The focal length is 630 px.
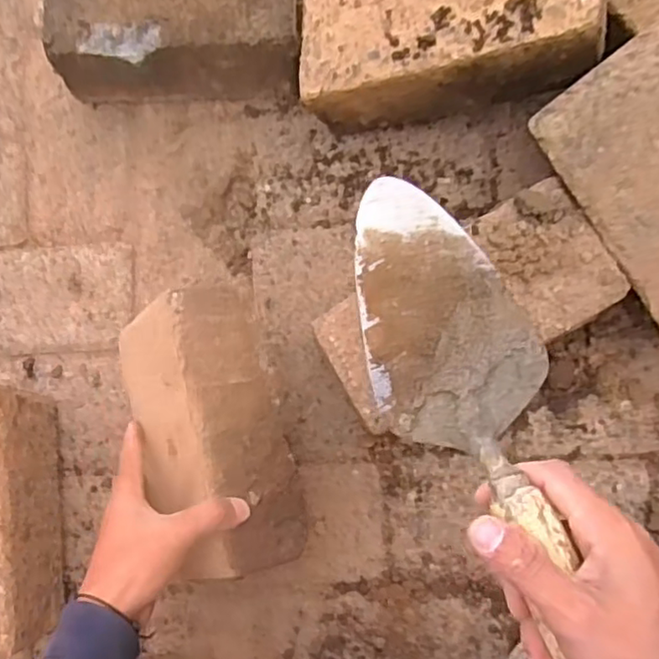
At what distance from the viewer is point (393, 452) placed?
0.55 meters

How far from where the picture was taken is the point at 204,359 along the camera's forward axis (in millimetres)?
445

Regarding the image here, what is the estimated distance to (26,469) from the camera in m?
0.48

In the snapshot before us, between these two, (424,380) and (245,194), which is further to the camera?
(245,194)

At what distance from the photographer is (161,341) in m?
0.45

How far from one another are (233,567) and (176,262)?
11.67 inches

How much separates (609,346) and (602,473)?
10.5 centimetres

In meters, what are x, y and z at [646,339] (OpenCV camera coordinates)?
(0.257, 0.014, 0.572)

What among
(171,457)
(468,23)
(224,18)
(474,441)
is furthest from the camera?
(224,18)

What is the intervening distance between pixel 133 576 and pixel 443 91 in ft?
1.40

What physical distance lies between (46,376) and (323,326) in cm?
27.2

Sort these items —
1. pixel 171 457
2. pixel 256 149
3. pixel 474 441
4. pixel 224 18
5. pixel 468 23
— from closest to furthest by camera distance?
1. pixel 474 441
2. pixel 171 457
3. pixel 468 23
4. pixel 224 18
5. pixel 256 149

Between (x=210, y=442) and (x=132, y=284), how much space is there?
8.78 inches

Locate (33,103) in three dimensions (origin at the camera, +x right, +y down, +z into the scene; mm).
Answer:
(-292, -218, 631)

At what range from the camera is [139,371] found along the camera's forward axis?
0.48 meters

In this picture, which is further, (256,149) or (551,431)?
(256,149)

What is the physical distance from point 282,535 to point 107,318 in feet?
0.90

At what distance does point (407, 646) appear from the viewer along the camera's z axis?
0.51m

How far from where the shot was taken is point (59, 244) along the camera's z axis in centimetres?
59.8

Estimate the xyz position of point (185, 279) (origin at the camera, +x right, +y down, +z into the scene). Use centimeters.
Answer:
(-13.4, -4.4, 58.6)

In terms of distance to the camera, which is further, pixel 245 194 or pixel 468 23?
pixel 245 194

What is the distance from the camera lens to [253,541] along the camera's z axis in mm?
421

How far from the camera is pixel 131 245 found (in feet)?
1.96
